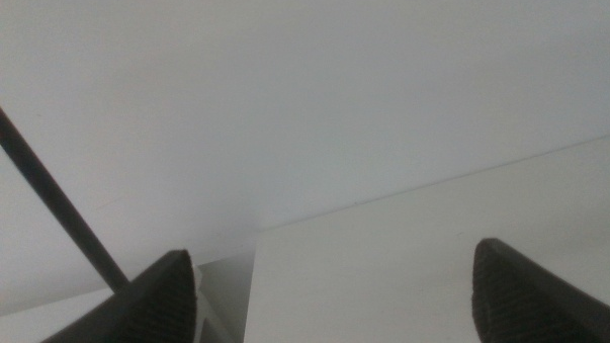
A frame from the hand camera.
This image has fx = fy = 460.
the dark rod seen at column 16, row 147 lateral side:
Left.
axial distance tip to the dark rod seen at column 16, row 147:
28 cm.
